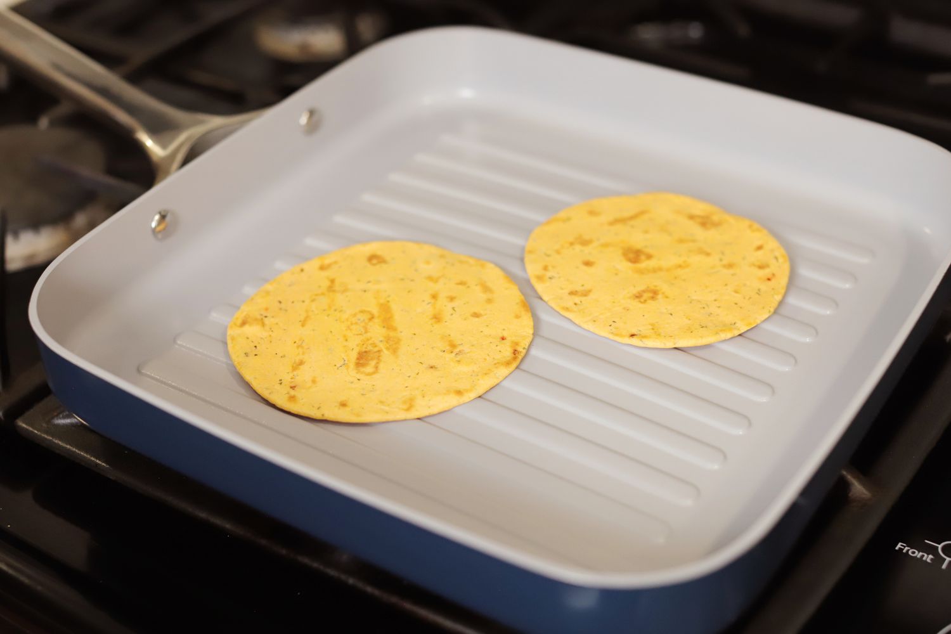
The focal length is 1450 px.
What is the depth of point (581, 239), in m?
0.62
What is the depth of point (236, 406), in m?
0.55
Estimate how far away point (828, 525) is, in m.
0.49
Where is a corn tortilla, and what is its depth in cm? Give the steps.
Location: (381, 333)
Endpoints: (230, 347), (530, 318)
Apparent size = √((530 - 230)² + (347 - 318)²) = 301 px
True size ≈ 12.0 cm
Depth = focal length · true size / apparent size = 1450 · 12.0 / 301 = 57.8 cm
